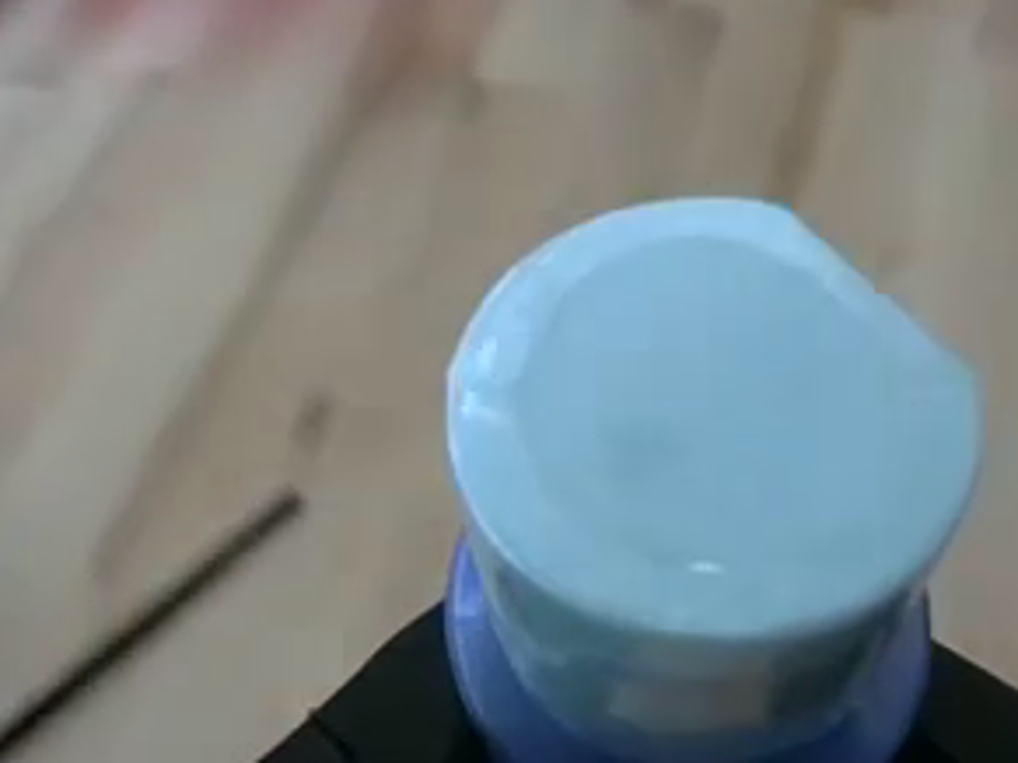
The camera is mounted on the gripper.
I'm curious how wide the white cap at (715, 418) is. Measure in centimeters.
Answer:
2.5cm
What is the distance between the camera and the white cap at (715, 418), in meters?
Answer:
0.055m
